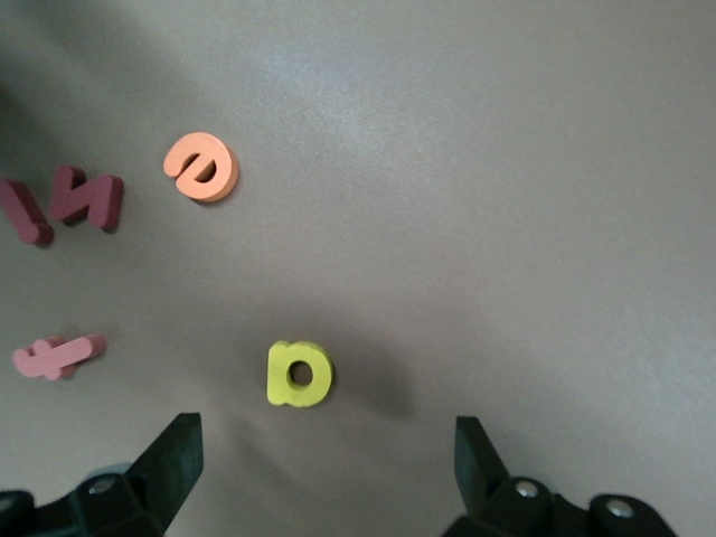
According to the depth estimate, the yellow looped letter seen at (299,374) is 17.4 cm from the camera.
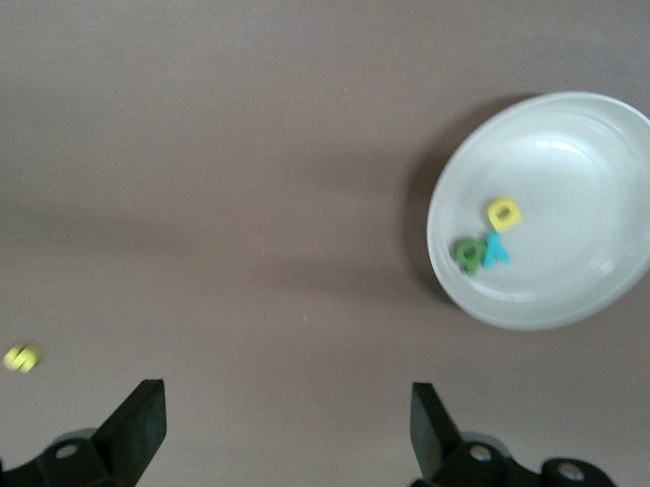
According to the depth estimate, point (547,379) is 42.8 cm from the camera.
